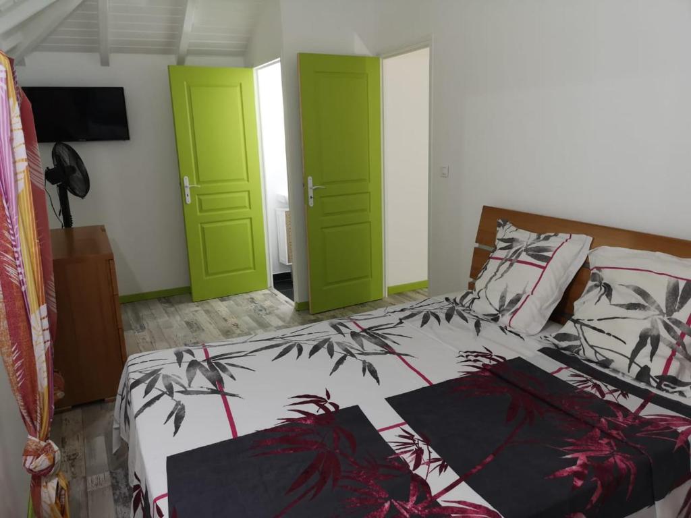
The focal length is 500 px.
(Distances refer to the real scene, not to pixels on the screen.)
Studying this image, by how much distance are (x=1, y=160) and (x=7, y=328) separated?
0.48 m

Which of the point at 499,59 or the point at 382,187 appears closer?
the point at 499,59

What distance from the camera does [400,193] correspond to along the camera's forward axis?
4426mm

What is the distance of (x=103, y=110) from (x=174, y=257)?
55.6 inches

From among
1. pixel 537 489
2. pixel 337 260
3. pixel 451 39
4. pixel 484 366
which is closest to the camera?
pixel 537 489

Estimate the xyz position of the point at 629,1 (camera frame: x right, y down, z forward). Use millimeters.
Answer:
(1206, -1092, 2133)

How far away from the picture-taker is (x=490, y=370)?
191 centimetres

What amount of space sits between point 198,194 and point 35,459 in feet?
10.1

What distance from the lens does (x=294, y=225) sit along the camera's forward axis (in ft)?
13.5

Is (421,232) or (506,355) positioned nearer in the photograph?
(506,355)

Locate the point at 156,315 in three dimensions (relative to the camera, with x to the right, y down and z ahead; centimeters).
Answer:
(-161, 48, 429)

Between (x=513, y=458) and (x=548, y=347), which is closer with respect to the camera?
(x=513, y=458)

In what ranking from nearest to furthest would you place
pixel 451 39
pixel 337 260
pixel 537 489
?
pixel 537 489 → pixel 451 39 → pixel 337 260

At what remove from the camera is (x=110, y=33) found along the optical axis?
3957mm

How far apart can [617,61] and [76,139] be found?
12.8ft

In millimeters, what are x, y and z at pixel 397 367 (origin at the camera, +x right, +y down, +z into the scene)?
(204, 425, 1963)

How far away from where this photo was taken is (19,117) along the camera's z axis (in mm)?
1530

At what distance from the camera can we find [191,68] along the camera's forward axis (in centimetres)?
416

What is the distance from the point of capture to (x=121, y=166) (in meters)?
4.41

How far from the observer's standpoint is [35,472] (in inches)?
63.5

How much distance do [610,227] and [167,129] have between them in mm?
3732

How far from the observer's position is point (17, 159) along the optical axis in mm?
1486

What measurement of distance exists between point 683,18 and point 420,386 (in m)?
1.75
